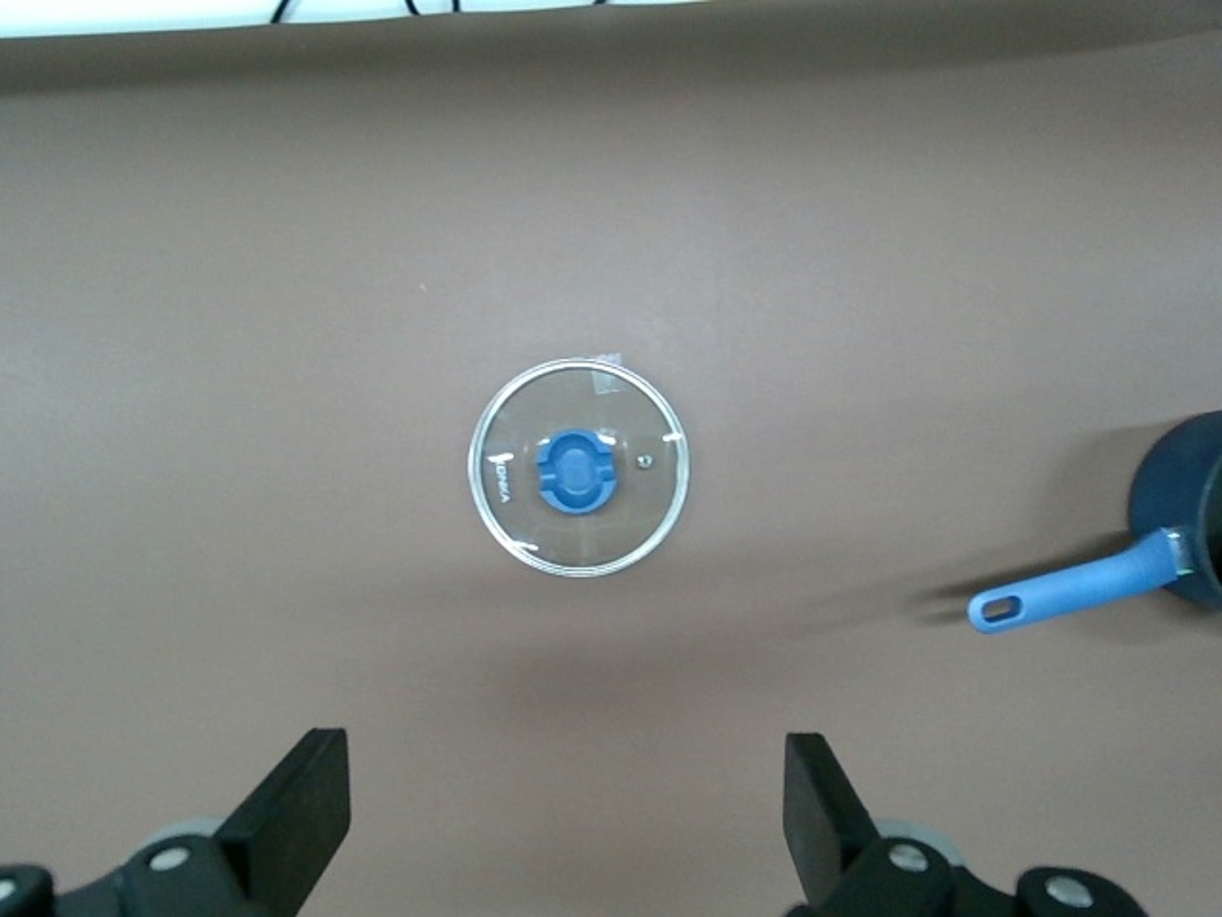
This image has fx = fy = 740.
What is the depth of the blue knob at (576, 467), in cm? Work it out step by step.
Physical size ≈ 6.1 cm
Edges: (576, 428), (576, 512)
Size in pixels = 512 − 428 = 84 px
Depth = focal length × physical size / size in pixels = 740 × 6.1 / 84 = 53.7 cm
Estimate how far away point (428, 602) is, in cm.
59.5
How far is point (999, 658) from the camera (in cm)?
59.3
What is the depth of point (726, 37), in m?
0.57
